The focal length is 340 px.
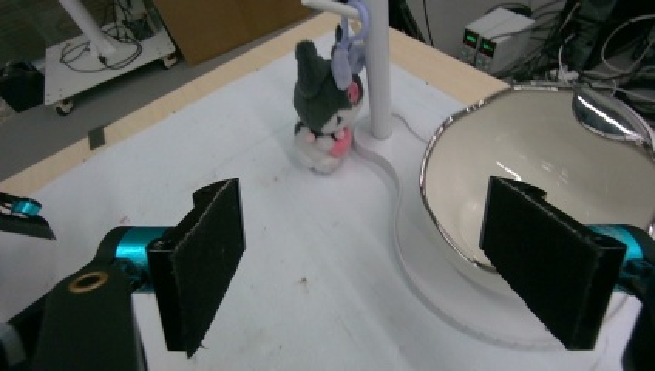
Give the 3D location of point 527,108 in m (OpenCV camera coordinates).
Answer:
(0.134, -0.051, 0.222)

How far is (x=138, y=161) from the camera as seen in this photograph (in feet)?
1.296

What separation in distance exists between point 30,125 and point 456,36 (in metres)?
2.149

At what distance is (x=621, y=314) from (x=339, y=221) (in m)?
0.206

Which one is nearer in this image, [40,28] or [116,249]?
[116,249]

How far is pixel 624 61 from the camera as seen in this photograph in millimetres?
1236

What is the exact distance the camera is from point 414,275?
0.796 feet

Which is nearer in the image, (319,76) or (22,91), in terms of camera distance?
(319,76)

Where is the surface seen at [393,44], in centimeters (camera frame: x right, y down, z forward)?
(9.2, -19.6, 46.1)

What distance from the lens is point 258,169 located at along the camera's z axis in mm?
352

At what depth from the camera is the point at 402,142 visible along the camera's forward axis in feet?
1.068

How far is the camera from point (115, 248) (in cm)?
7.1

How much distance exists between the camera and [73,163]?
1.447 feet

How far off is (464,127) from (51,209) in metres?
0.434

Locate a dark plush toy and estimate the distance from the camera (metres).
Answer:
[326, 108], 0.271 metres

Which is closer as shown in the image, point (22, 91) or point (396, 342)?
point (396, 342)

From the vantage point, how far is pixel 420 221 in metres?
0.267

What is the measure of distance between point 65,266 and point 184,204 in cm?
12.4
